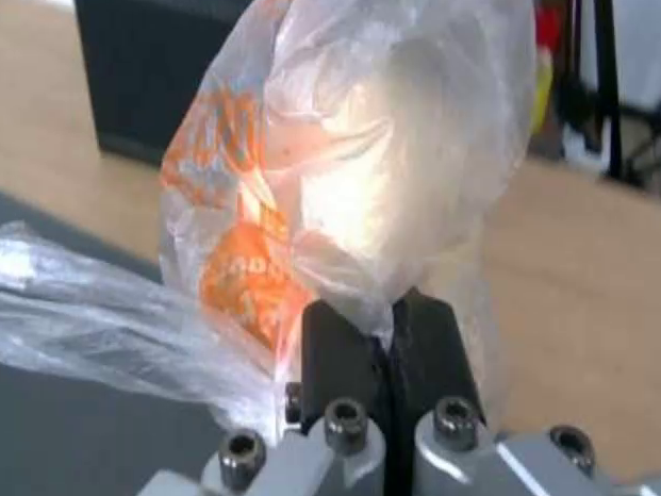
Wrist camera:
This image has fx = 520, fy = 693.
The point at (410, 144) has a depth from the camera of 13 cm.
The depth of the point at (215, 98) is 15 cm.
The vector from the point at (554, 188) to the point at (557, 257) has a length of 6 cm.
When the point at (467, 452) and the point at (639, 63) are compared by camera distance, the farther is the point at (639, 63).
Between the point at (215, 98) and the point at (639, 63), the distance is 272 cm.
